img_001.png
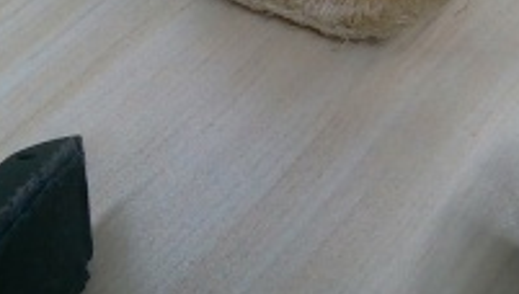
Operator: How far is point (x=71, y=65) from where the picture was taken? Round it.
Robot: 12 centimeters
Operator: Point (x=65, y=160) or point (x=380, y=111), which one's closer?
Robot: Point (x=65, y=160)
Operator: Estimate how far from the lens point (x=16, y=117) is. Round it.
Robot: 12 centimeters
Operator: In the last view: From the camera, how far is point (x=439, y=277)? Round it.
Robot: 10 centimeters
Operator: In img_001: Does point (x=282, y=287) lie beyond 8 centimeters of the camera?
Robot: Yes
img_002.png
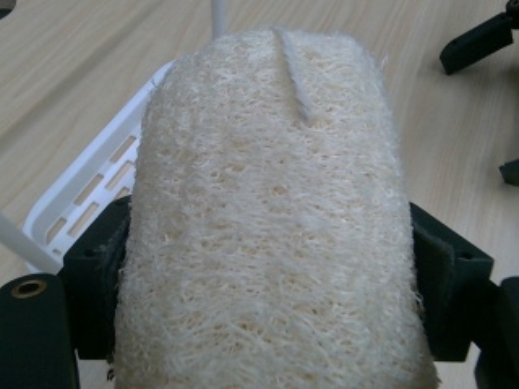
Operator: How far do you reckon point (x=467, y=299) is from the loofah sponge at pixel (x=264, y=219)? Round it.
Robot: 5 centimeters
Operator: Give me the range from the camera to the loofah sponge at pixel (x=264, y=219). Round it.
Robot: 5 centimeters
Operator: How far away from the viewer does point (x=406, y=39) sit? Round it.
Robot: 28 centimeters
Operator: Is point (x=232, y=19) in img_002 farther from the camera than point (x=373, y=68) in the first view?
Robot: Yes
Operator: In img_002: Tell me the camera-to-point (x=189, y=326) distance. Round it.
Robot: 5 centimeters
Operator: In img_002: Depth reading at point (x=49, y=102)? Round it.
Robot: 22 centimeters
